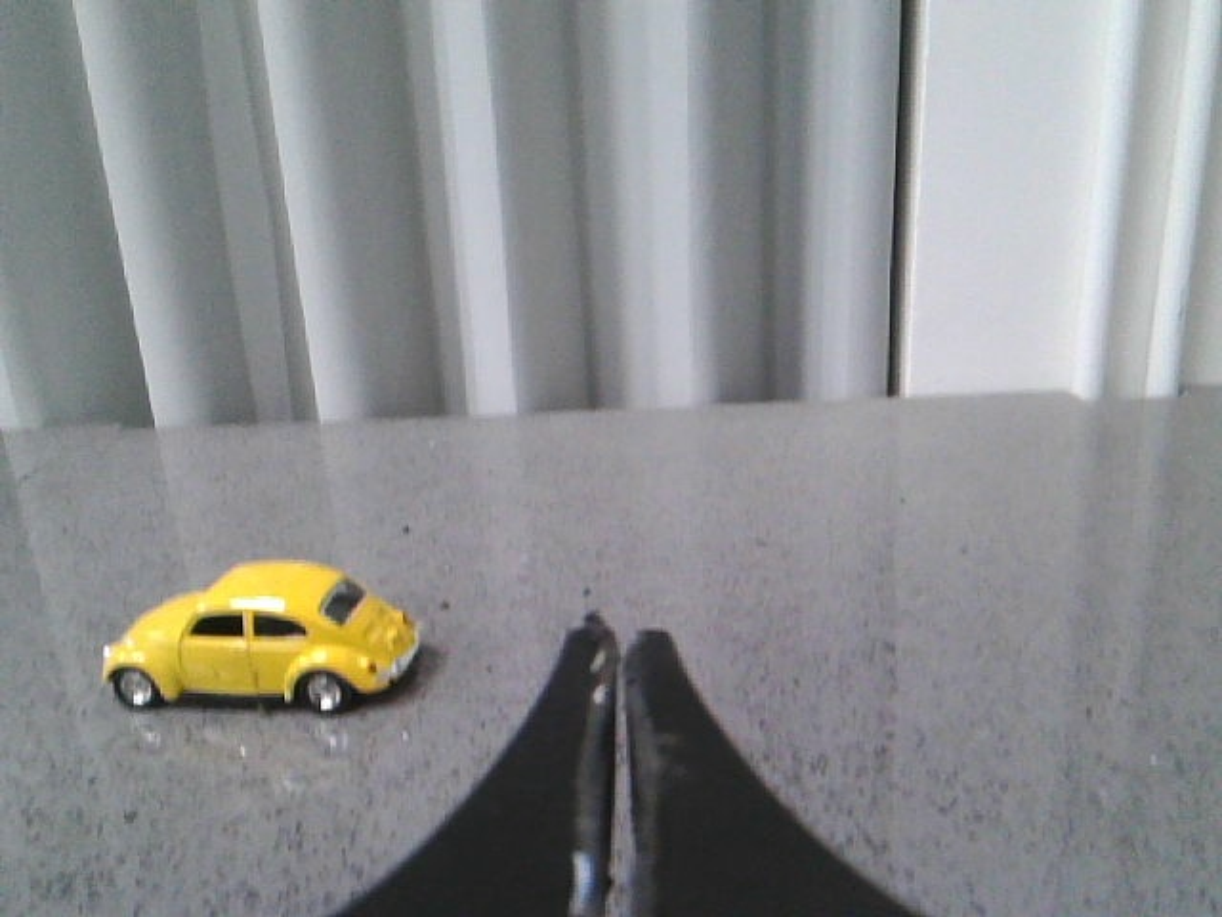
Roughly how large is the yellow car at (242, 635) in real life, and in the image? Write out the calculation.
Real span ≈ 10.2 cm
Edges: (127, 633), (417, 639)
Apparent span = sqrt((417 - 127)^2 + (639 - 633)^2) = 290 px
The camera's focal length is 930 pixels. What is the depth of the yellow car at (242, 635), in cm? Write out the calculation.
Depth = focal length * real span / apparent span = 930 * 10.2 / 290 = 32.7 cm
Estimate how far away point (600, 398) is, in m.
0.703
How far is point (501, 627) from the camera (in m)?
0.375
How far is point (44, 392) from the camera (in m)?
0.704
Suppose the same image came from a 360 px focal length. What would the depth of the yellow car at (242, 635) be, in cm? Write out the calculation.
Depth = focal length * real span / apparent span = 360 * 10.2 / 290 = 12.7 cm
